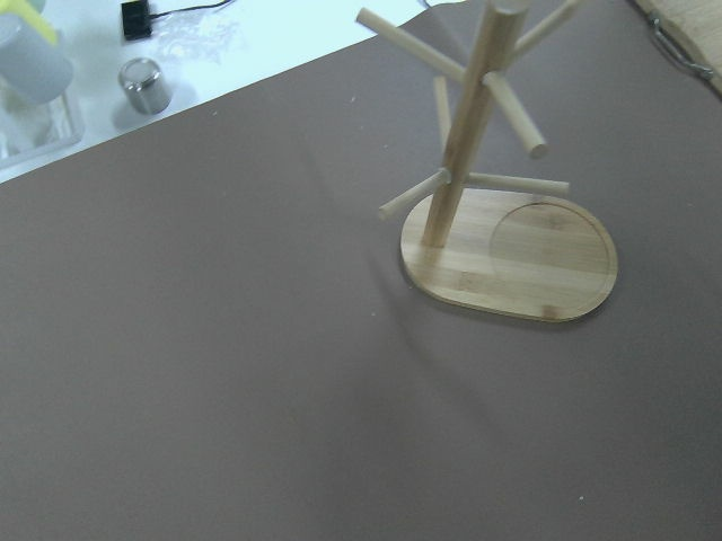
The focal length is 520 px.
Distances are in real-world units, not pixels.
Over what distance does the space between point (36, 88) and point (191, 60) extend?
22.3 centimetres

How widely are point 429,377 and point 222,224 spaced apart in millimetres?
264

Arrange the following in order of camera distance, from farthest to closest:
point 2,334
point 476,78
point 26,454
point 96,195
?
point 96,195, point 2,334, point 26,454, point 476,78

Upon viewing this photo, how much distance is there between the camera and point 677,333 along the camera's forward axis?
508 millimetres

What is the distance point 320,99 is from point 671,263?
423mm

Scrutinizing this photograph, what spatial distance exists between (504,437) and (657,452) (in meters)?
0.135

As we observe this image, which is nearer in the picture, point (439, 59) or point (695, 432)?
point (439, 59)

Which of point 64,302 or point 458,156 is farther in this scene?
point 64,302

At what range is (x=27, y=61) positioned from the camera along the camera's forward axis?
61.1 cm

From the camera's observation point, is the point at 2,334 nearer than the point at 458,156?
No

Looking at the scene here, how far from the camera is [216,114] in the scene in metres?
0.611

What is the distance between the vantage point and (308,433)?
46.8cm

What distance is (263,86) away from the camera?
2.057 ft

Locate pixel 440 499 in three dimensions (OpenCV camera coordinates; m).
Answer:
(0.067, 0.193, 0.447)

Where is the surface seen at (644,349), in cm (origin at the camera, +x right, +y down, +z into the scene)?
(27.0, 7.3, 50.1)

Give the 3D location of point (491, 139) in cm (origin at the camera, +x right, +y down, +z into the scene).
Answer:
(14.8, -15.3, 59.8)

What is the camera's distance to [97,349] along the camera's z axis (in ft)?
1.632

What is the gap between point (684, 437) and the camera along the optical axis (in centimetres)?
46.9

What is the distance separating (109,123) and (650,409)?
2.445 ft

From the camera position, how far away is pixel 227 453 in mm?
461

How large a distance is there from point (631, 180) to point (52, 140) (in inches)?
28.98

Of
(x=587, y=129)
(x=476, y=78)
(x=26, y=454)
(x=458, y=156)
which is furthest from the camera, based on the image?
(x=587, y=129)

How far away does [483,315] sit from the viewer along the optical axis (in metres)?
0.514
